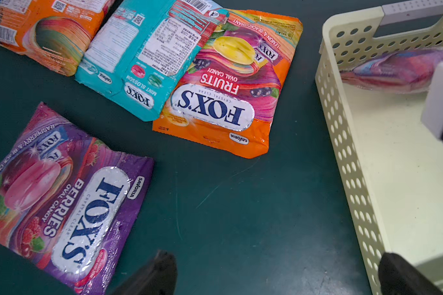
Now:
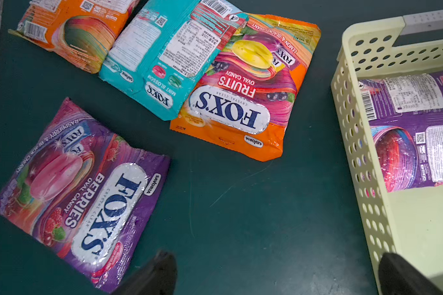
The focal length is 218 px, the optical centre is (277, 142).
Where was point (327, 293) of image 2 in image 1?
[318, 286]
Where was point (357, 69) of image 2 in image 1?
[339, 62]
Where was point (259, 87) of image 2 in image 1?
[243, 84]
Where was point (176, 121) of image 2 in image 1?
[159, 122]
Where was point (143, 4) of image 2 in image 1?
[119, 2]
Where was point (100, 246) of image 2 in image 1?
[82, 254]
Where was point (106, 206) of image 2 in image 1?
[87, 212]
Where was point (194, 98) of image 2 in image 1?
[176, 97]
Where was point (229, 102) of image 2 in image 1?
[212, 100]
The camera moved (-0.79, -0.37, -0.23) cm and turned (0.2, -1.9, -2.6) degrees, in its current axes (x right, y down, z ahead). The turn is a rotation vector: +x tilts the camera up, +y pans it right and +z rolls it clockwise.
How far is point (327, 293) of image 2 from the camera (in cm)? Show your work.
Match in image 1: (318, 286)
Lens distortion: small, but non-square pixels can throw off triangulation
Estimated depth ≈ 23.0 cm
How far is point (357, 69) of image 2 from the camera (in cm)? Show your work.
Match in image 1: (339, 62)
Lens distortion: small, but non-square pixels can throw off triangulation
Estimated depth ≈ 26.4 cm
